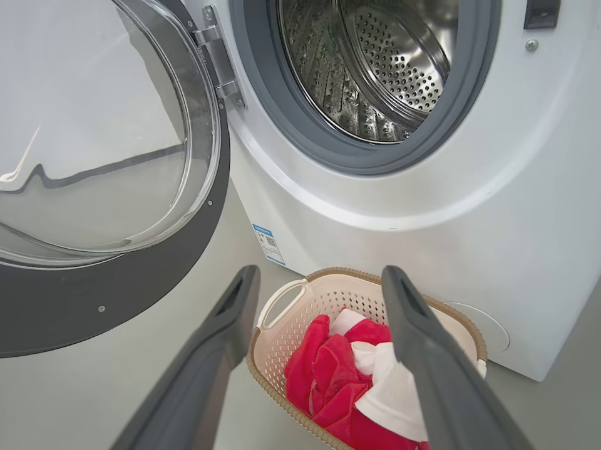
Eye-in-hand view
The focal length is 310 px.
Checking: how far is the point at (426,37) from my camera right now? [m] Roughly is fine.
0.59

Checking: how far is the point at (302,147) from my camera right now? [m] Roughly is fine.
0.46

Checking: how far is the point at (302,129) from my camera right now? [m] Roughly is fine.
0.46

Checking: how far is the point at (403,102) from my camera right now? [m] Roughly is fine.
0.66

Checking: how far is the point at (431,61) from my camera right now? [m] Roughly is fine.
0.60

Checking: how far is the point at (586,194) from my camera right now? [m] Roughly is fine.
0.24

